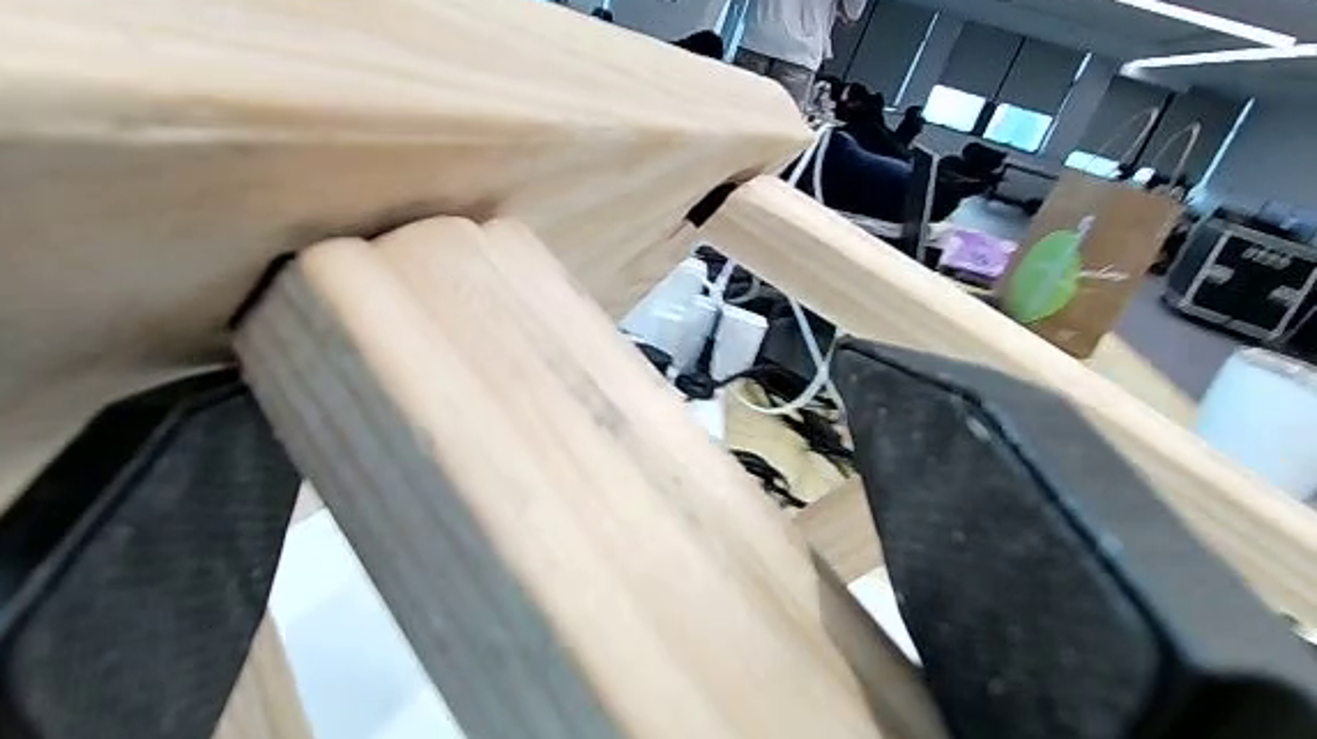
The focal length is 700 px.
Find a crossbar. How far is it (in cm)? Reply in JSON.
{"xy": [537, 489], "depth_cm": 6.2}
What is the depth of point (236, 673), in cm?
7.8
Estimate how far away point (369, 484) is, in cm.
6.3
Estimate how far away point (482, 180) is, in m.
0.084
